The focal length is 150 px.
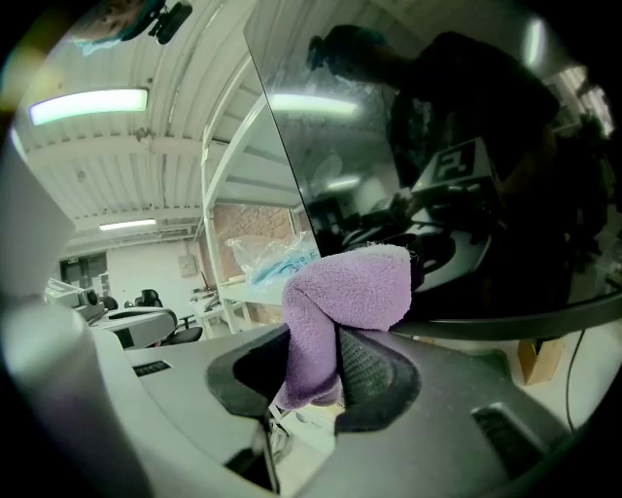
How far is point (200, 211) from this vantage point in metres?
3.310

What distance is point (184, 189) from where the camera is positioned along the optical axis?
2434mm

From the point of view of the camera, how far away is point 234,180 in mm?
556

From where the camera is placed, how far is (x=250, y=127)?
339mm

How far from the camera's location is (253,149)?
1.407ft

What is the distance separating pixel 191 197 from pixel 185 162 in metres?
1.234

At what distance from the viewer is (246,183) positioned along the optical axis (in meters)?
0.612

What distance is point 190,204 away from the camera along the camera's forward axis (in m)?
3.044

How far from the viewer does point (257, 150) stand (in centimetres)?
44.2

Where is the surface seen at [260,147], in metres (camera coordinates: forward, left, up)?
(0.436, 0.180, 0.342)

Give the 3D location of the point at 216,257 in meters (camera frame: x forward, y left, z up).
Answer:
(0.628, 0.461, -0.049)

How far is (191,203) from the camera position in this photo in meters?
3.026

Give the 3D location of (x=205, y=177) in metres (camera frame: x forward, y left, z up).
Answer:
(0.672, 0.600, 0.387)
